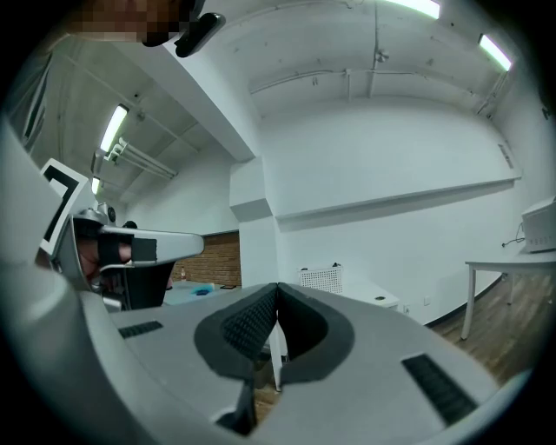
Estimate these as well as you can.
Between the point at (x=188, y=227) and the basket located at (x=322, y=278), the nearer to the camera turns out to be the basket located at (x=322, y=278).
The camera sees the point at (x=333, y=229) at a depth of 1231 mm.
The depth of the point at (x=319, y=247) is 1240 mm.
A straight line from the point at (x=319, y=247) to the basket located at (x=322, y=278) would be 407 mm long.
